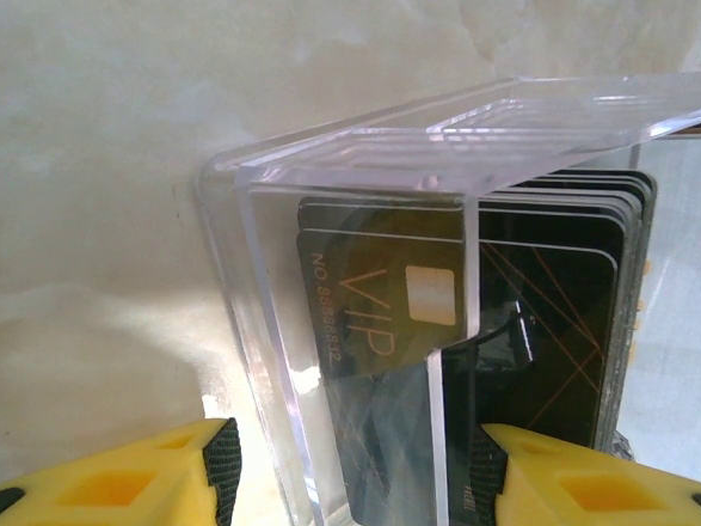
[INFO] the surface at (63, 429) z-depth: 3.1in.
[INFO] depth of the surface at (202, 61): 3.1in.
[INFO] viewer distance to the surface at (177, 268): 3.4in.
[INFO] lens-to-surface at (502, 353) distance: 3.0in.
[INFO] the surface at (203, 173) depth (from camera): 3.3in.
